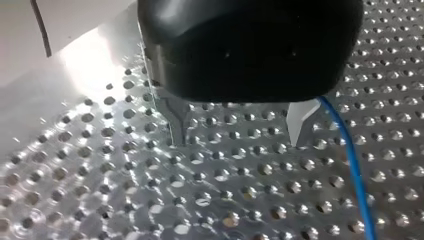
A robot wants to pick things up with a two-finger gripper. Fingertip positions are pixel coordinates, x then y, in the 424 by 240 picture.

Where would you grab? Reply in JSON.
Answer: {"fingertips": [[311, 103], [377, 170]]}

